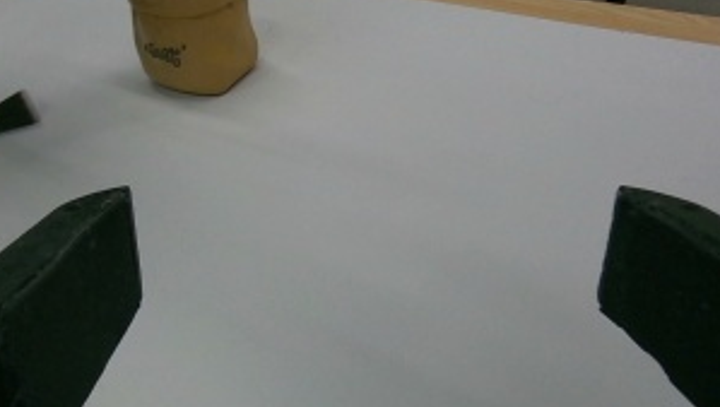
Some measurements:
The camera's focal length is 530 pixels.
Input: Which of the point at <20, 292> or the point at <244, 254> is the shorter distance from the camera?
Output: the point at <20, 292>
Input: Okay, the point at <314, 90> versus the point at <523, 396>: which one's closer to the camera?
Output: the point at <523, 396>
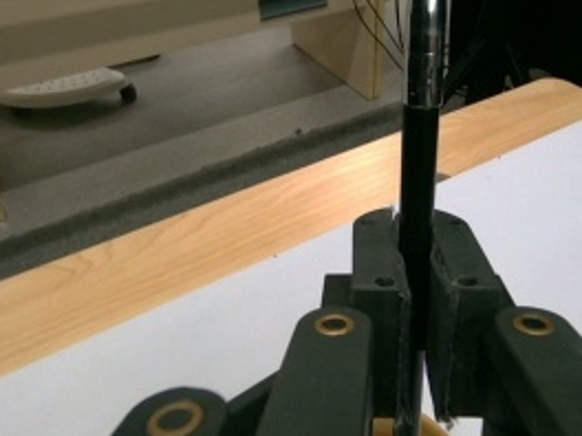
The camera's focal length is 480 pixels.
Input: Which of the point at <256, 338> or the point at <212, 38> is the shorter distance from the camera?
Output: the point at <256, 338>
Input: Okay, the point at <164, 199> versus the point at <78, 338>: which one's closer to the camera?
Output: the point at <78, 338>
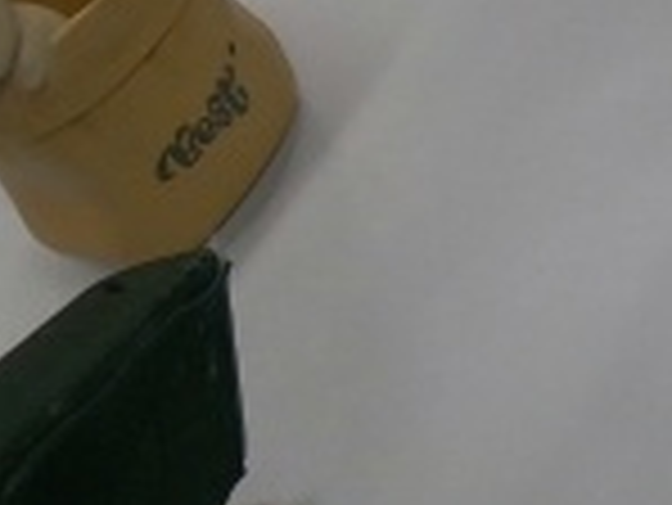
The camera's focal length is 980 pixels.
Input: Which of the point at <24, 232> or the point at <78, 178> is the shorter distance from the camera?
Output: the point at <78, 178>
Input: Okay, the point at <74, 160> versus the point at <299, 65>: which one's closer to the camera?
Output: the point at <74, 160>
